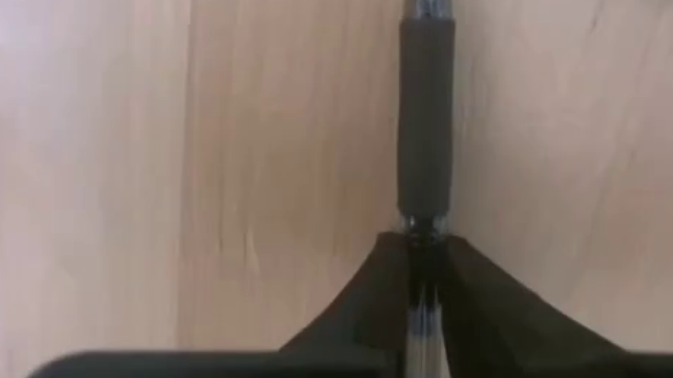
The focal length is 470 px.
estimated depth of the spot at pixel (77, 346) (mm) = 114
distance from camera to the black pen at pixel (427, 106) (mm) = 80
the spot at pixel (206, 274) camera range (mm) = 103
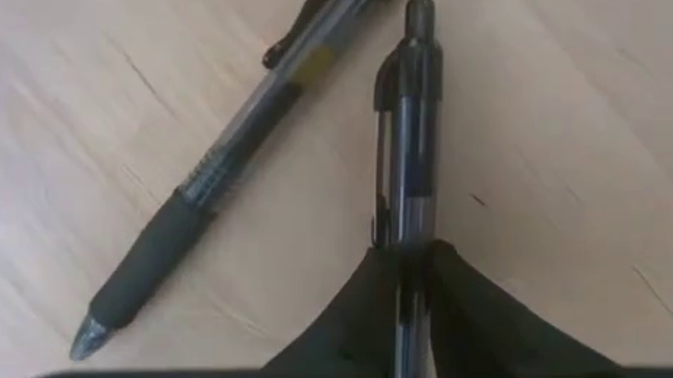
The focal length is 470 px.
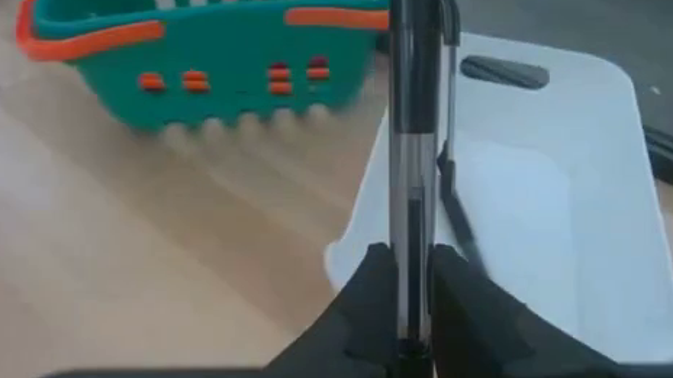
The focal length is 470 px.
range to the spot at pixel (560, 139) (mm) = 307
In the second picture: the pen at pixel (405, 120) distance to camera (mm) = 80
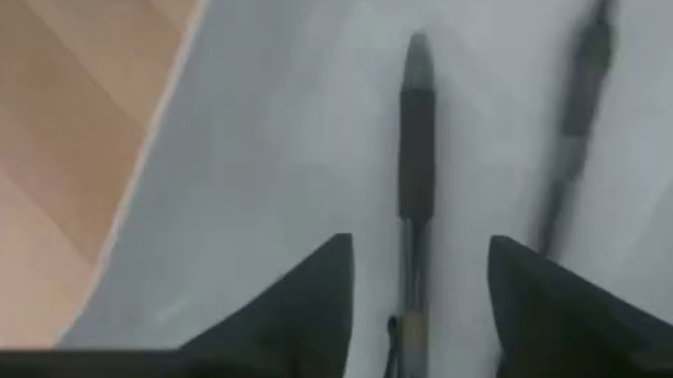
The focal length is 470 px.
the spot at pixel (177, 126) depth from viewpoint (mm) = 162
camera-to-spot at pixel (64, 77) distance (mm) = 168
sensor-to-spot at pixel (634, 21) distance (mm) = 129
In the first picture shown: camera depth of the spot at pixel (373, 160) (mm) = 88
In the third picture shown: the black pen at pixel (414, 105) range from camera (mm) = 85
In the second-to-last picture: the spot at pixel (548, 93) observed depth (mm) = 296
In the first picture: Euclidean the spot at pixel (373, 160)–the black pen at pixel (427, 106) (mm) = 15
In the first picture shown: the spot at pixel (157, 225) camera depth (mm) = 101
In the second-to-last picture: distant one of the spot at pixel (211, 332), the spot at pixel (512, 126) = spot at pixel (512, 126)
